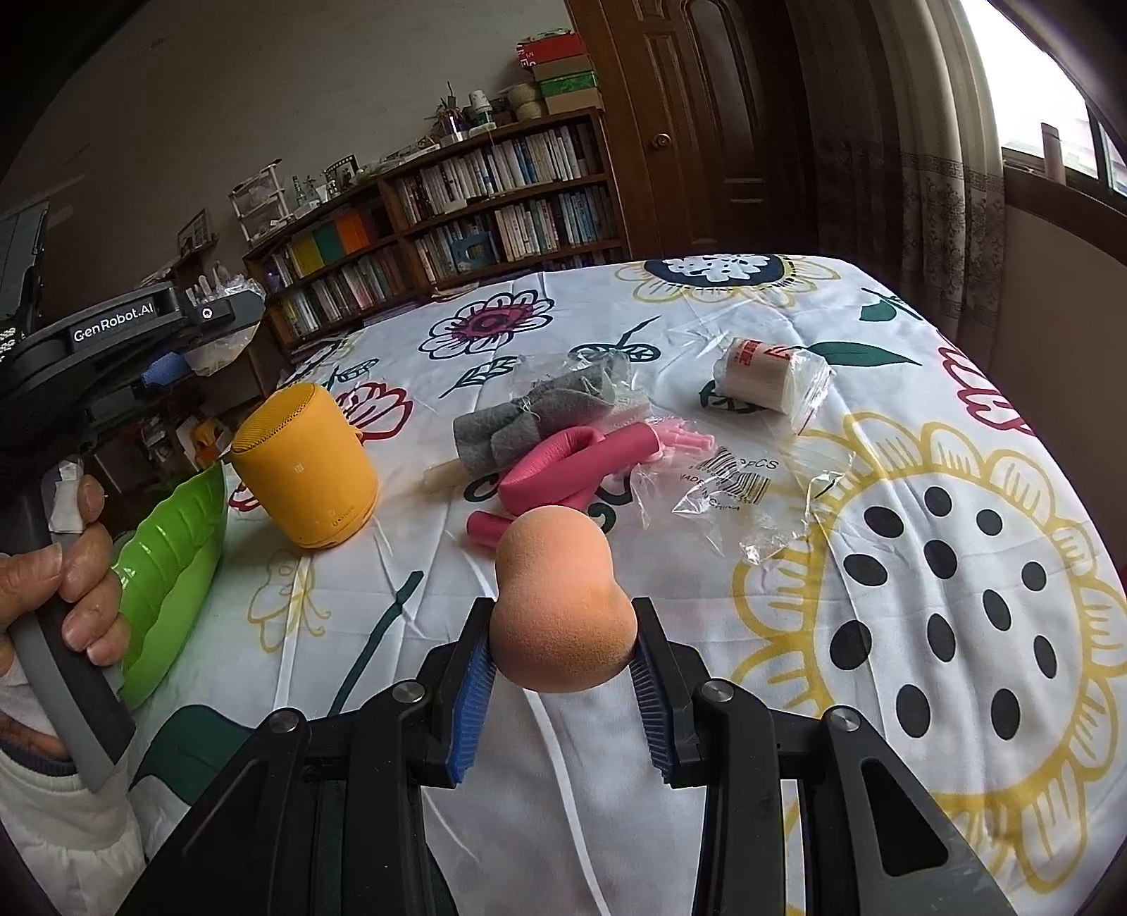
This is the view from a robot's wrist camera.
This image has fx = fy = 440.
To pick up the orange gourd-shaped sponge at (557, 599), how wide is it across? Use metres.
It measures about 0.033m.

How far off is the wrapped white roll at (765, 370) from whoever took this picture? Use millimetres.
Estimated at 208mm.

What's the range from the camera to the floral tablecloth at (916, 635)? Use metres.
It's roughly 0.120m from the lens.

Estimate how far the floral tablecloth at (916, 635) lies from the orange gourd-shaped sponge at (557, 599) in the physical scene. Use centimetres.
It comes to 14.1cm.

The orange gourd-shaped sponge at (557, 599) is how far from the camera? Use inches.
Depth: 3.9in.

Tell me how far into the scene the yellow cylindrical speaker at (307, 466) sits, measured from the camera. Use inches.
The depth is 7.6in.

